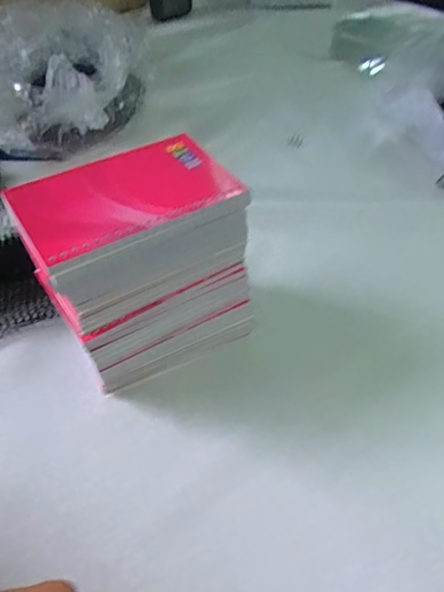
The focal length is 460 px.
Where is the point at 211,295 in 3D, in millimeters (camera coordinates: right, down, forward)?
(-8, 0, 339)

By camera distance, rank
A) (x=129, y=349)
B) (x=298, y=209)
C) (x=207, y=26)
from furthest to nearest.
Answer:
(x=207, y=26)
(x=298, y=209)
(x=129, y=349)

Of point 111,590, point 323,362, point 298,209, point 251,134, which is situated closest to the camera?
point 111,590

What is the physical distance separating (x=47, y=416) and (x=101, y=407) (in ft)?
0.130

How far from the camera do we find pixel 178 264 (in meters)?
0.295

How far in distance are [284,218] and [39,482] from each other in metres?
0.336

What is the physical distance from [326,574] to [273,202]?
360 mm

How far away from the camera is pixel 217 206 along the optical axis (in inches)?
10.73

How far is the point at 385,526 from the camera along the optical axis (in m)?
0.295

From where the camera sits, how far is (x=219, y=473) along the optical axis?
1.018ft

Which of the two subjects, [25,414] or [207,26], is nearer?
[25,414]

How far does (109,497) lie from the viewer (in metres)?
0.301

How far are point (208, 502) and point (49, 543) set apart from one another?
10.1cm

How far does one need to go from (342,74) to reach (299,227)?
366 millimetres

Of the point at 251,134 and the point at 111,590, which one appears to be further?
the point at 251,134

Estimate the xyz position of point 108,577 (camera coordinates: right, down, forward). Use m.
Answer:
(-0.068, 0.168, 0.271)

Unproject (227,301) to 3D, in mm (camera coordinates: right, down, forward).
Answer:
(4, 4, 352)

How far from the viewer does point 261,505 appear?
0.301 meters

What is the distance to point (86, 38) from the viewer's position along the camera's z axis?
22.70 inches

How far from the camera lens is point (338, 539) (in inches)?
11.40

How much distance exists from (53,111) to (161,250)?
0.315 m

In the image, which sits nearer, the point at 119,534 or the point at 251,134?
the point at 119,534

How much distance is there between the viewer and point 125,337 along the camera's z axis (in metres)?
0.314
